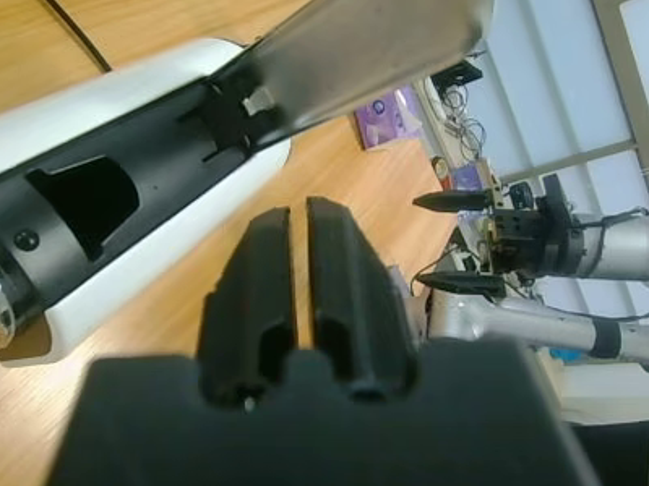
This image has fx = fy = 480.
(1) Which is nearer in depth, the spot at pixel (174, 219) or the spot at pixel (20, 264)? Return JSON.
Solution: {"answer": "spot at pixel (20, 264)"}
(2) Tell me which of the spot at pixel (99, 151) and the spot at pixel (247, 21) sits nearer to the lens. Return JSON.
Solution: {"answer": "spot at pixel (99, 151)"}
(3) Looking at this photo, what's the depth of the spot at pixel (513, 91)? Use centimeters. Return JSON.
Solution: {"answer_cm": 248.9}
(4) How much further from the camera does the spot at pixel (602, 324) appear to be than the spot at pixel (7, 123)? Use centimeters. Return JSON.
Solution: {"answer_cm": 45.0}
